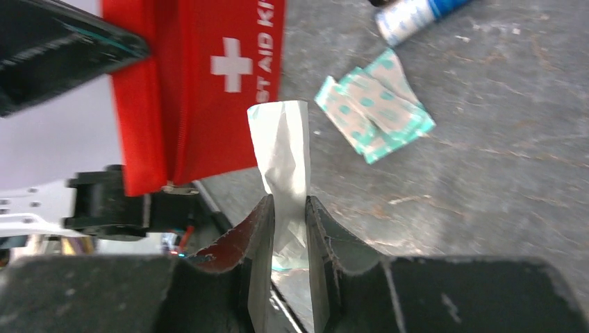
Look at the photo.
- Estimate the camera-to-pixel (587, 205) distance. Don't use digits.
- Seventeen centimetres
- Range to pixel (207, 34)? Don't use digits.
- Eighteen centimetres
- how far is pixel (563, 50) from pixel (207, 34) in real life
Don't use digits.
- Twenty-two centimetres
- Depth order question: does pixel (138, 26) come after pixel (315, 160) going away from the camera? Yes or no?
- No
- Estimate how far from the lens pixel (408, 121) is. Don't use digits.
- Twenty-four centimetres
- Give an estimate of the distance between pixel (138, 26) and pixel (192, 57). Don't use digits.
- Four centimetres
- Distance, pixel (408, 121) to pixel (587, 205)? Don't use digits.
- Twelve centimetres
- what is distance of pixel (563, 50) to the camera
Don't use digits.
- Nineteen centimetres
